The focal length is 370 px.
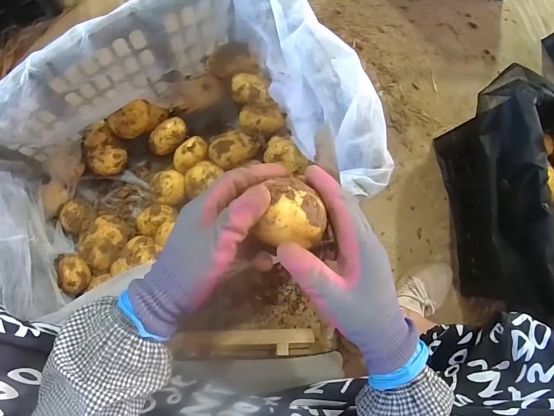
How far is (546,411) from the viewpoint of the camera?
0.880ft

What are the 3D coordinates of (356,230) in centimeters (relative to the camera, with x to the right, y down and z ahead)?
(6.3, 1.6, 28.9)

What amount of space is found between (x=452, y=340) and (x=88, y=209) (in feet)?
2.017

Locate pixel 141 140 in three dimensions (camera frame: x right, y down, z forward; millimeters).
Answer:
(-256, -137, 676)

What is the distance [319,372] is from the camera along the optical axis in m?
0.485

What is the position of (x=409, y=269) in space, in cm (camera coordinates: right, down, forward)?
(26.6, 11.4, 70.1)

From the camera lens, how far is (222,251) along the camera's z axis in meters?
0.276

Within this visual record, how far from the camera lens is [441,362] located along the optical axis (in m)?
0.449

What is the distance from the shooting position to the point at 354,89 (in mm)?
407

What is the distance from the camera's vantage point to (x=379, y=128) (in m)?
0.405

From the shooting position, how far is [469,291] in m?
0.709

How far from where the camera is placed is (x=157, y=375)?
0.263m

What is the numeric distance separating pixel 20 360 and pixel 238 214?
0.233 m

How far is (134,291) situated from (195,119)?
44.4 centimetres

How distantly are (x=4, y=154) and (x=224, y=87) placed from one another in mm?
386

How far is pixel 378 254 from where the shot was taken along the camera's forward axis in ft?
0.956
